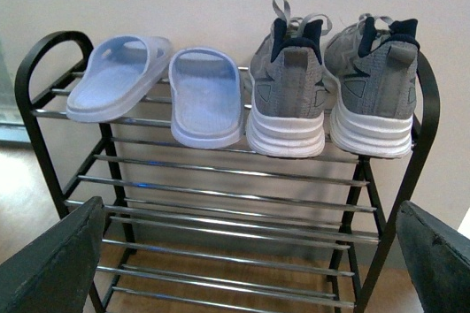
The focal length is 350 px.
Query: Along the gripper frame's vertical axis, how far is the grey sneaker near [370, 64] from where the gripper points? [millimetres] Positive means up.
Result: -36
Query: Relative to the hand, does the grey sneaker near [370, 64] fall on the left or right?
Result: right
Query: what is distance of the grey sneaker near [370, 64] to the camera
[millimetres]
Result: 315
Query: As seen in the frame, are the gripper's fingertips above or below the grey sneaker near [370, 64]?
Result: below
